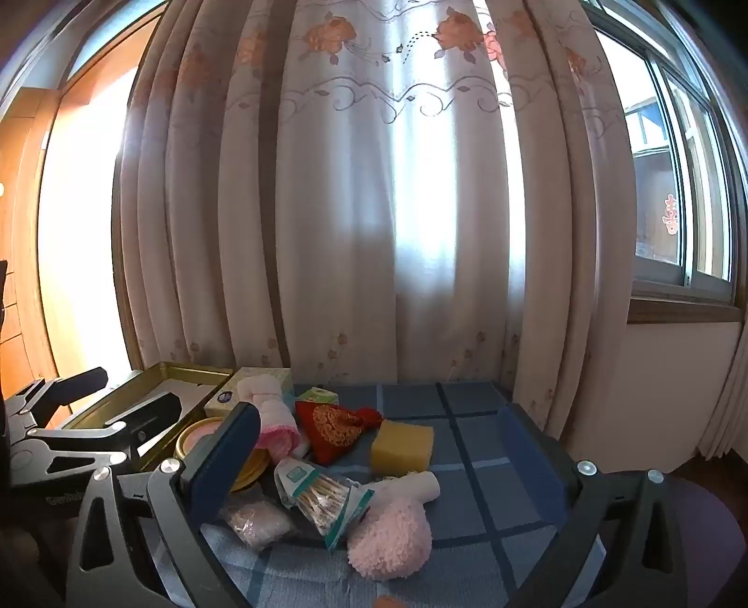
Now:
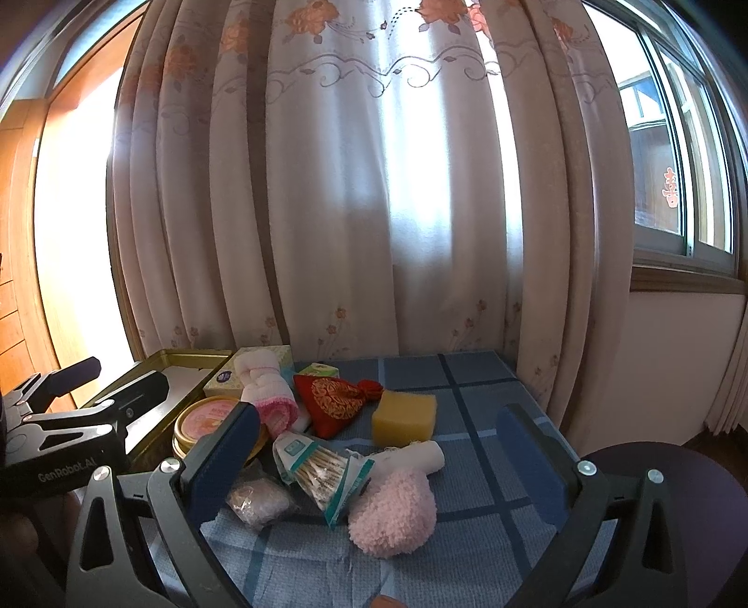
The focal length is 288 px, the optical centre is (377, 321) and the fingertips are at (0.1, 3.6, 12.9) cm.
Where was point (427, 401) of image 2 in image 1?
[424, 432]
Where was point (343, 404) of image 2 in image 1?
[343, 432]
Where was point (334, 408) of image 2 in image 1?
[334, 436]
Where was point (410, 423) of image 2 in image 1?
[408, 454]
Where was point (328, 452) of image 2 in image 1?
[330, 480]
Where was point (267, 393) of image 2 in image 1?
[270, 420]
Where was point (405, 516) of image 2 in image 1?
[403, 544]
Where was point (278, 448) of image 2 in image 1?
[280, 474]
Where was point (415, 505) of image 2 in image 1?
[413, 535]
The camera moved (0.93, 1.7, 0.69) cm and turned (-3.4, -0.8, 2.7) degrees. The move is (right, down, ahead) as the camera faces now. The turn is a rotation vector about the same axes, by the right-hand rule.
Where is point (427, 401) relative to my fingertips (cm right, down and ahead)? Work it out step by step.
Match in image 1: (424, 432)
Lens distortion: too large to triangulate
Estimated depth ≈ 30.4 cm
Right of the camera ≈ 5.5 cm
Down from the camera ≈ 8.7 cm
Offset = (right, down, depth) - fingertips = (5.5, 8.7, 30.4) - (0.1, 3.6, 12.9) = (5.4, 5.1, 17.5) cm
Is that point where the fingertips would close? no
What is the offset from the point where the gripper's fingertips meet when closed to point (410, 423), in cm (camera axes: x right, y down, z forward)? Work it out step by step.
Match in image 1: (408, 454)
Lens distortion: small
With the camera's turn undone = (408, 454) rotated by (3.4, 0.8, -2.7) degrees = (417, 432)
Disparity in y = 432 - 423 = 9 px, too small to triangulate
Estimated depth ≈ 27.2 cm
Right of the camera ≈ 3.3 cm
Down from the camera ≈ 10.1 cm
Offset = (right, down, depth) - fingertips = (3.3, 10.1, 27.2) - (0.1, 3.6, 12.9) = (3.2, 6.5, 14.3) cm
Is that point where the fingertips would close? no
